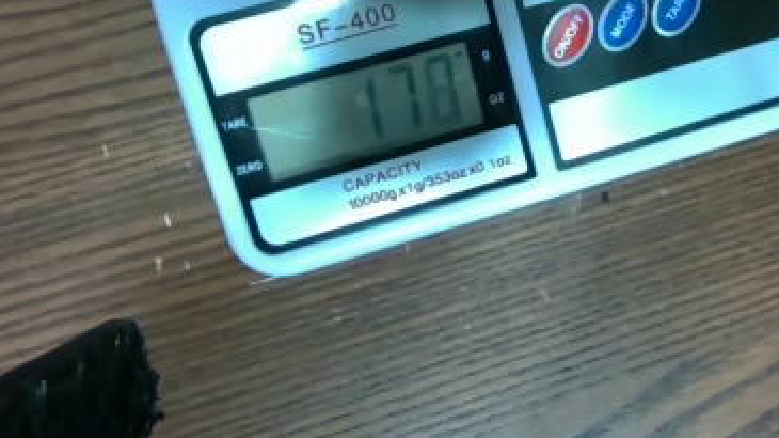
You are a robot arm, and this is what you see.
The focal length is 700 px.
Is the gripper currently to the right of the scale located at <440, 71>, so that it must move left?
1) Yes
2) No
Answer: 1) Yes
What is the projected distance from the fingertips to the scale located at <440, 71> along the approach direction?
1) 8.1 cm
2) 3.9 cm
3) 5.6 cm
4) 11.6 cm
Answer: 1) 8.1 cm
